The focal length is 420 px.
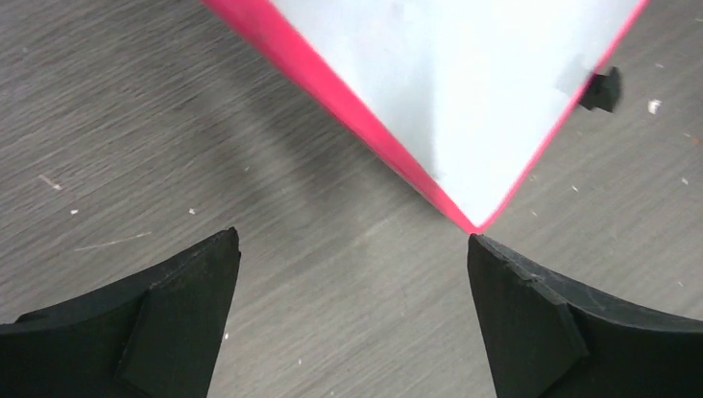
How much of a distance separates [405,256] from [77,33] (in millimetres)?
208

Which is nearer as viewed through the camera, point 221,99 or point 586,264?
point 221,99

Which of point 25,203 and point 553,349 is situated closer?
point 553,349

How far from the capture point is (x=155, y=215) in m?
0.217

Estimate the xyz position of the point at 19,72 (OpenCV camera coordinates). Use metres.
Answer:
(-0.156, -0.060, 0.196)

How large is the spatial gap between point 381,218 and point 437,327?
8.2 cm

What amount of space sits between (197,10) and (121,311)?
177 mm

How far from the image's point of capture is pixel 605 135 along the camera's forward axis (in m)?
0.273

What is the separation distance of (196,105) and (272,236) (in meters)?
0.080

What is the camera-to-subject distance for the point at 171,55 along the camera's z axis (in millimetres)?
209

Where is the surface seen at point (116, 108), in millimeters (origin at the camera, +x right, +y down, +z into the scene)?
(-117, -45, 207)

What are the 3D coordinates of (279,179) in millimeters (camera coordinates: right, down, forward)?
(-39, -11, 229)

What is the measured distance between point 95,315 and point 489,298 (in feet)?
0.337

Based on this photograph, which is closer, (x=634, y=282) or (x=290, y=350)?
(x=290, y=350)

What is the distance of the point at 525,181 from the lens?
26.4cm

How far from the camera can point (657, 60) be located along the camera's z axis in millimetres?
275

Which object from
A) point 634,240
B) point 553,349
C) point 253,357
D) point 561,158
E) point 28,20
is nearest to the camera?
point 553,349

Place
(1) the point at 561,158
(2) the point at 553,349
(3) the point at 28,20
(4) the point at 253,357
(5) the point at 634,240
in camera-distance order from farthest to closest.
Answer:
1. (5) the point at 634,240
2. (1) the point at 561,158
3. (4) the point at 253,357
4. (3) the point at 28,20
5. (2) the point at 553,349

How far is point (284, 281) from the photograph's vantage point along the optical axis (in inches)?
9.35

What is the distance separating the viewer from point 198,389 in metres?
0.115

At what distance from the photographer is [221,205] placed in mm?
224

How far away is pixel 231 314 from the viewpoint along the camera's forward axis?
0.765 ft

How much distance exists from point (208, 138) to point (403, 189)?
0.369 ft
